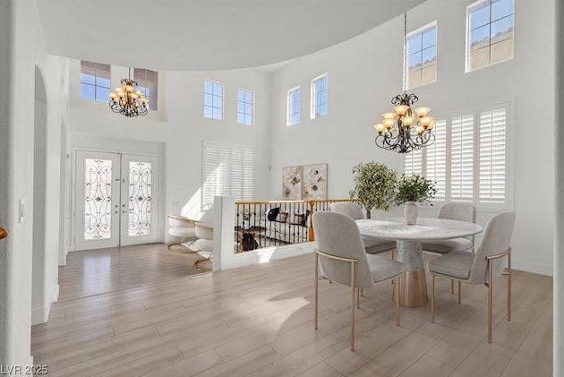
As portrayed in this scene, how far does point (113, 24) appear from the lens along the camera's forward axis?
210cm

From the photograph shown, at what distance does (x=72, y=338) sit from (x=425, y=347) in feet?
9.32

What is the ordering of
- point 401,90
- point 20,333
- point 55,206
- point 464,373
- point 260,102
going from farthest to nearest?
point 260,102 > point 401,90 > point 55,206 > point 464,373 > point 20,333

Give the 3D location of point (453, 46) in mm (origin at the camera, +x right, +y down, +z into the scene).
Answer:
(3052, -2533, 4938)

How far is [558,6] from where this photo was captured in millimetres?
947

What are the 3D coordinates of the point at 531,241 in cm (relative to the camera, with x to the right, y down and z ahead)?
(373, 79, 413)

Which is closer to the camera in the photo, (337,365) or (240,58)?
(337,365)

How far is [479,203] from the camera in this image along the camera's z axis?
4611 millimetres

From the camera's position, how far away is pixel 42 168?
2.54 meters

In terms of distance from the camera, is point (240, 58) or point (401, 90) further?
point (401, 90)

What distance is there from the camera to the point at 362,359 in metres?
2.00

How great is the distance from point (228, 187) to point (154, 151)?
7.28 ft

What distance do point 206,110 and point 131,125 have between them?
2065mm

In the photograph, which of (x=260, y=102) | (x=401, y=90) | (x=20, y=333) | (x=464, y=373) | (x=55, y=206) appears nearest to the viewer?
(x=20, y=333)

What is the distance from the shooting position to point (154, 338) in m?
2.29

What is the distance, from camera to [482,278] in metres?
2.31

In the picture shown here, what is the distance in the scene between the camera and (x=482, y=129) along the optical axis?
15.0ft

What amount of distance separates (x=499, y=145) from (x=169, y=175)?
6.88 meters

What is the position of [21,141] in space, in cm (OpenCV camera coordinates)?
(-134, -24, 144)

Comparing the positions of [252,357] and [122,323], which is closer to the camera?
[252,357]

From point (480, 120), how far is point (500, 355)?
3.87 metres

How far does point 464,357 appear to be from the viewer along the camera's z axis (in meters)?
2.02

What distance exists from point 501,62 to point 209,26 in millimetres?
4667
